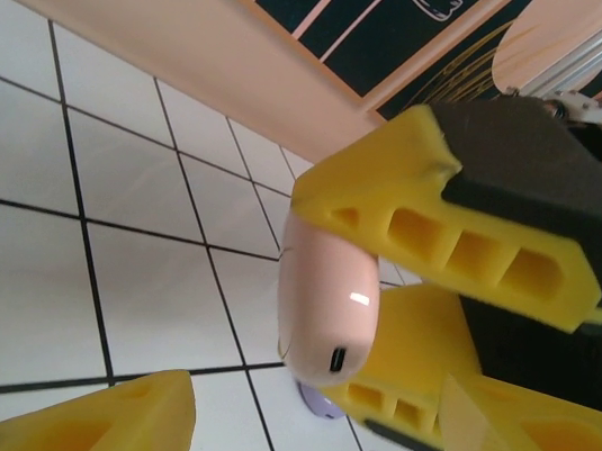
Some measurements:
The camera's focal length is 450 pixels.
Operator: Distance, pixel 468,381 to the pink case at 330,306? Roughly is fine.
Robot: I'd say 3 centimetres.
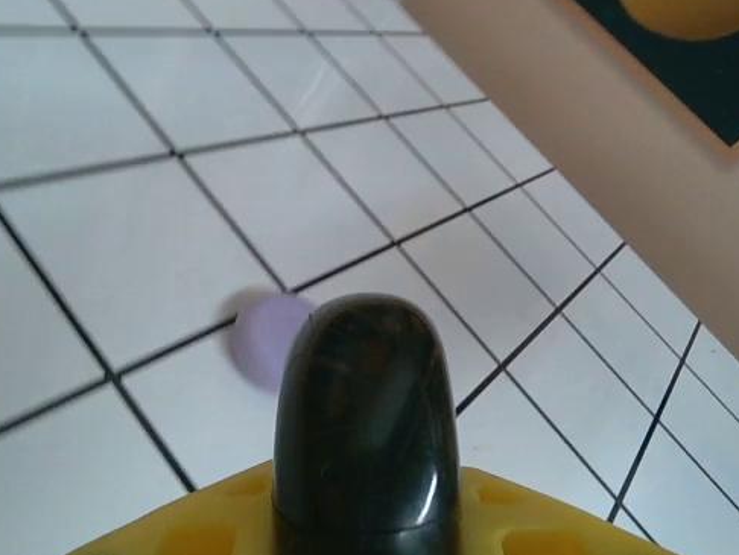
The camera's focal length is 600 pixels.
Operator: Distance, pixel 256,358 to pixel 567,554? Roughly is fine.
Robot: I'd say 20 centimetres.
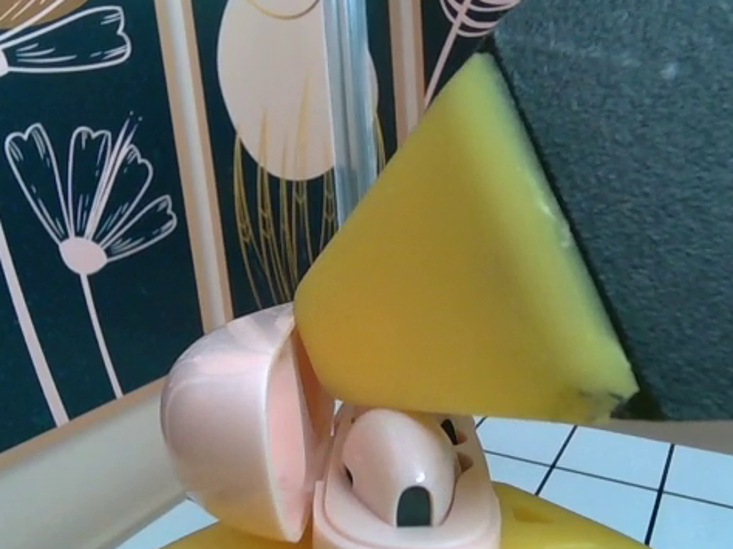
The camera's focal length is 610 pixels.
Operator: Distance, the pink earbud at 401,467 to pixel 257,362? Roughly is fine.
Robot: I'd say 2 centimetres.
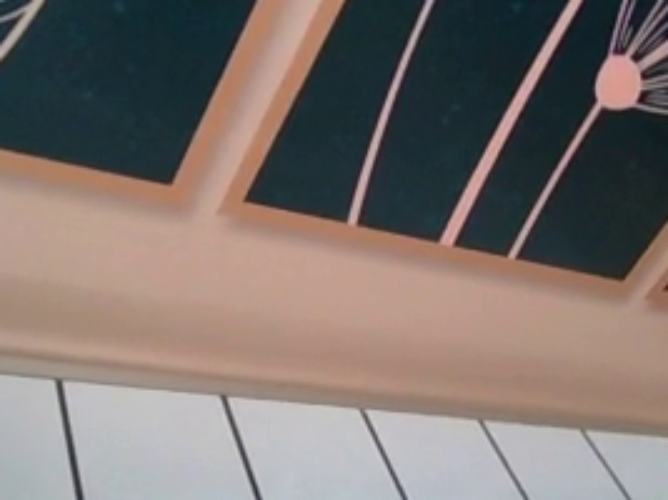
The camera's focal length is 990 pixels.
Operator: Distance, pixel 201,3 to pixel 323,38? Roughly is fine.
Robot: I'd say 7 centimetres.
